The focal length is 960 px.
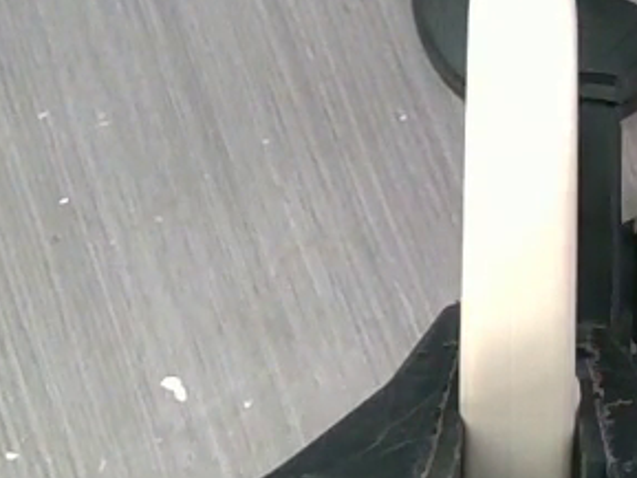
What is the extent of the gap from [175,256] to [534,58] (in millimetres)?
287

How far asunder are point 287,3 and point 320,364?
14.2cm

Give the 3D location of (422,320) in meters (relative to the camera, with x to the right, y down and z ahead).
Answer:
(0.040, 0.031, 0.360)

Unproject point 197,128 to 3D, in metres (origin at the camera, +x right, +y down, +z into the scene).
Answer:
(-0.044, -0.043, 0.387)

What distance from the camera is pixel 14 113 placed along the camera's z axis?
0.401 metres

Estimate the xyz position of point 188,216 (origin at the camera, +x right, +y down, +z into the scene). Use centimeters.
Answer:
(-4.7, -0.9, 38.3)

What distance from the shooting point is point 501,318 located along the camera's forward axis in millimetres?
105

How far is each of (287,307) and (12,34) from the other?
15.3cm

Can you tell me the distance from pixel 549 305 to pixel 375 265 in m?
0.262

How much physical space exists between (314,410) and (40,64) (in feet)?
0.562

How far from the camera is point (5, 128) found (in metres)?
0.401

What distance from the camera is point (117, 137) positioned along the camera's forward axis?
1.286ft

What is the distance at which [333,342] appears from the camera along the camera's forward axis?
366 mm

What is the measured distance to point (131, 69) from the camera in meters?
0.395

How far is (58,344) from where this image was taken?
1.264 ft

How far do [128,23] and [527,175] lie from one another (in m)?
0.317

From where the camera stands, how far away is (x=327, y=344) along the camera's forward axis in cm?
36.6

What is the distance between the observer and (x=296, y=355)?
36.8cm
